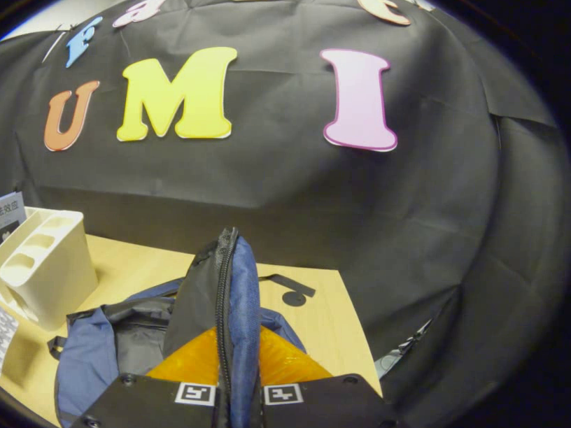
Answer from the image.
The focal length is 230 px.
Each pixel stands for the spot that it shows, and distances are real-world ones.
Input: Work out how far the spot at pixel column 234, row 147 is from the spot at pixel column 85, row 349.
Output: 52.8 cm
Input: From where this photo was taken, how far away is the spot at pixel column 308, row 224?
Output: 52.8 cm
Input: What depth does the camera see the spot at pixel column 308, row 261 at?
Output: 58.0 cm
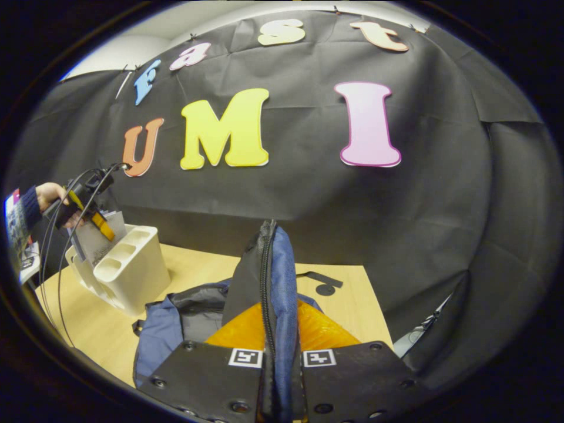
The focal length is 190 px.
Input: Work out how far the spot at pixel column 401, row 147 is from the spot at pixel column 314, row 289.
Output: 48.3 cm
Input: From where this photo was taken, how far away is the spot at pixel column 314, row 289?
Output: 46.7 cm
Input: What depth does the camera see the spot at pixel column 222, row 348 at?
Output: 6.0 cm
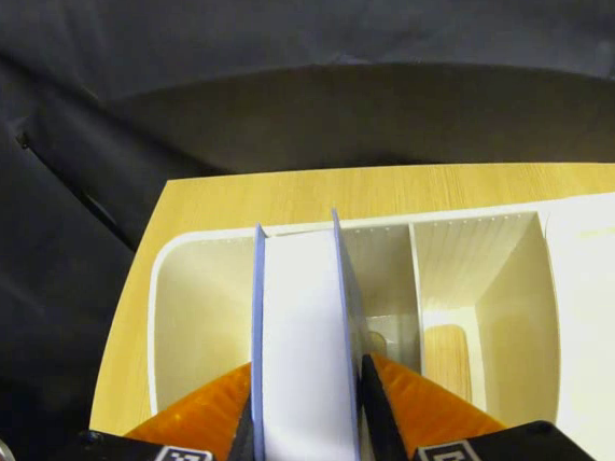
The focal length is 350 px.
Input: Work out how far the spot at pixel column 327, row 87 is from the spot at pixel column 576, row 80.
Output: 30.5 cm
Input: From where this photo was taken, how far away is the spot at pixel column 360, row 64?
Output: 32.2 cm
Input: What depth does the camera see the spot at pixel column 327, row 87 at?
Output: 35.5 cm
